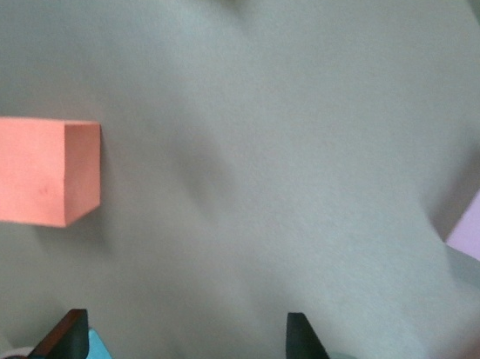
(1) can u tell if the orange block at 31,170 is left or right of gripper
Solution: Left.
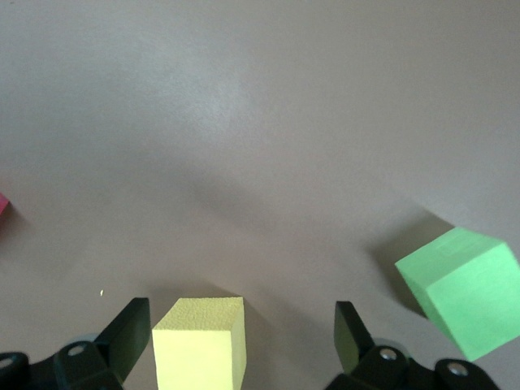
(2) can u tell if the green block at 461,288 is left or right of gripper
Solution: Right.
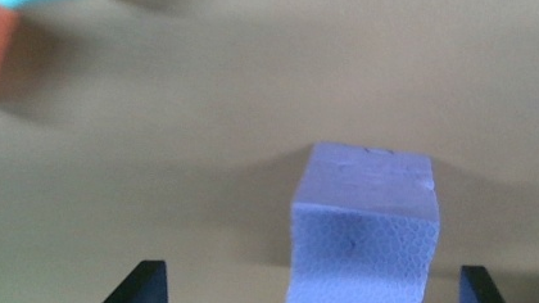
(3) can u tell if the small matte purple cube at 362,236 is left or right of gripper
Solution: Right.
